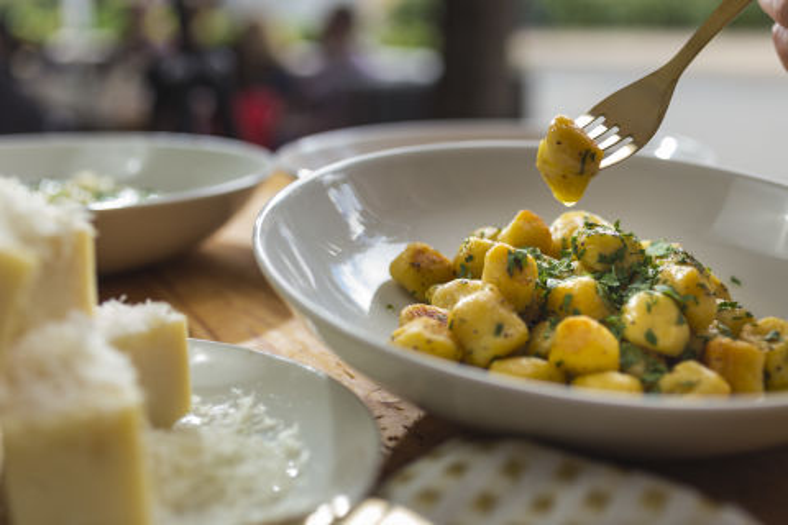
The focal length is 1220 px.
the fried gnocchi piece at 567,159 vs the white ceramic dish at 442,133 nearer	The fried gnocchi piece.
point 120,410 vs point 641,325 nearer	Point 120,410.
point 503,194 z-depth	56.6 centimeters.
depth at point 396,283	50.2 centimeters.
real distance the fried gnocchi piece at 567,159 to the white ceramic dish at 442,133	27.9 centimeters.
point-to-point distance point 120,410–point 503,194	26.9 centimeters.
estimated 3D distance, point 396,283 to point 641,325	12.2 centimeters.
